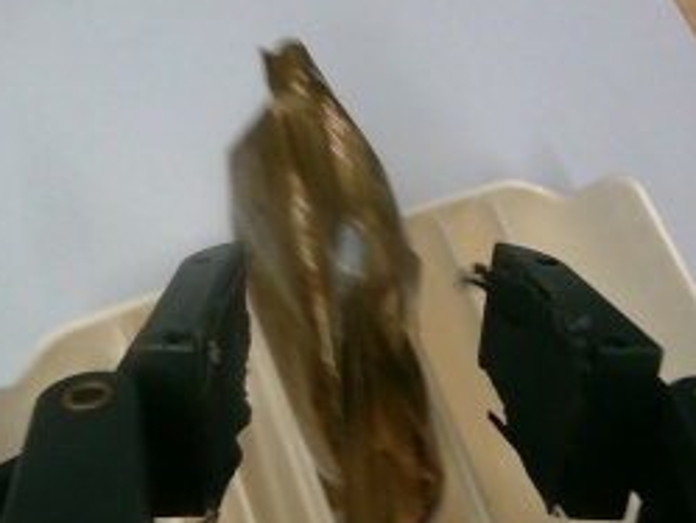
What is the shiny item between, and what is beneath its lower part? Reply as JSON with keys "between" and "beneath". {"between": "two dark gripper jaws", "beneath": "cream tray"}
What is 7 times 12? It is 84
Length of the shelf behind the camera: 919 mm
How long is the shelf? The shelf is 919 mm long.
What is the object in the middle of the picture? It is a shiny, crinkled brown-and-gold packet.
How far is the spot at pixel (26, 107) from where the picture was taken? 28.2 cm
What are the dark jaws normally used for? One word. Gripping
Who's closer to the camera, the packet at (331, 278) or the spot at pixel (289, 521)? the packet at (331, 278)
